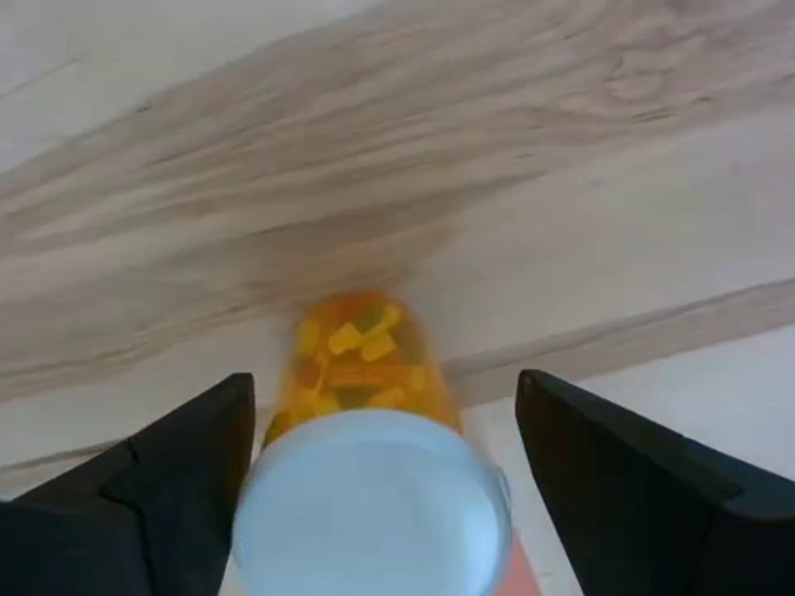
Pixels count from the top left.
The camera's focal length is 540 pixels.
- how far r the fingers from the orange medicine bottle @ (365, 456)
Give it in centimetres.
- 3.5 centimetres.
